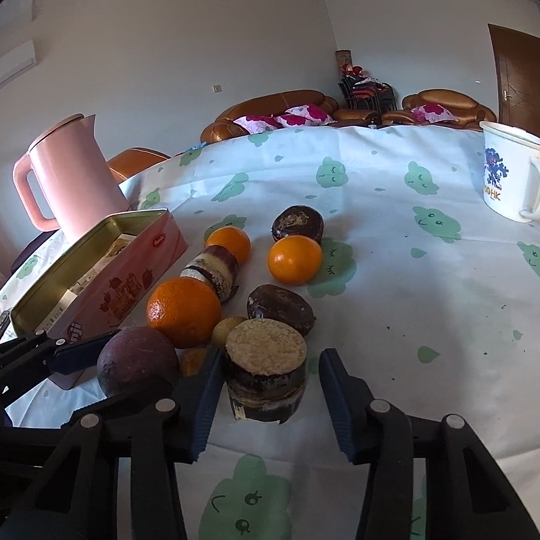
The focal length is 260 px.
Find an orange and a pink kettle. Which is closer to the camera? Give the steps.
Orange: at (294, 260), depth: about 17.8 cm
Pink kettle: at (80, 190), depth: about 32.5 cm
Comparison: 17.8 < 32.5
Answer: orange
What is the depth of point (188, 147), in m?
2.372
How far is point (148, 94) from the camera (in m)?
1.841
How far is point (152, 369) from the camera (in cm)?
11.9
